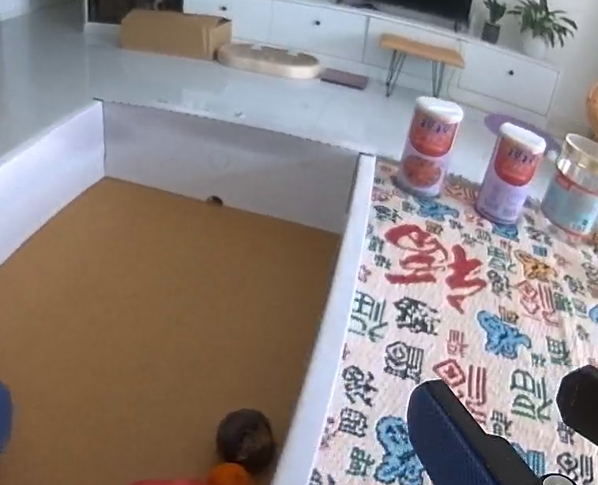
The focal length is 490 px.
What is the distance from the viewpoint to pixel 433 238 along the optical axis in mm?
556

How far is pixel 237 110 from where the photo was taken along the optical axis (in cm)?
218.9

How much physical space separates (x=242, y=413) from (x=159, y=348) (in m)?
0.103

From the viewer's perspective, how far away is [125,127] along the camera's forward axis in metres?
0.497

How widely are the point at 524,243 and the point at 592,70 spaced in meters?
2.765

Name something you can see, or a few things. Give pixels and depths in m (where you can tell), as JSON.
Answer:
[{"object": "patterned cloth", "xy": [490, 353], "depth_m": 0.421}, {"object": "small orange", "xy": [234, 483]}, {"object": "dark round fruit", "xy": [247, 440], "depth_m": 0.272}, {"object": "white box", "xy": [293, 353], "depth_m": 0.378}]

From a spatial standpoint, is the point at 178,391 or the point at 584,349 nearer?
the point at 178,391

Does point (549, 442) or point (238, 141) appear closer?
point (549, 442)

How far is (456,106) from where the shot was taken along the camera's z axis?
1.954 ft

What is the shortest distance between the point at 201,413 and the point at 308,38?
2844 mm

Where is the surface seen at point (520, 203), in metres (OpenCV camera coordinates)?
(0.293, -0.050, 0.593)

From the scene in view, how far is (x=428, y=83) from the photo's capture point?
274.5 centimetres

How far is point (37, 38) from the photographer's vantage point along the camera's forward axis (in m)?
2.938

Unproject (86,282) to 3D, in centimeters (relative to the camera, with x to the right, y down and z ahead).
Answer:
(-18.4, 3.6, 39.5)

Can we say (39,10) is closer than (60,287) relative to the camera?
No

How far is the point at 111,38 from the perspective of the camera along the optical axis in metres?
2.973

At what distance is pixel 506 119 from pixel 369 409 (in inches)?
108.36

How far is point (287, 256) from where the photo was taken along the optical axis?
472 mm
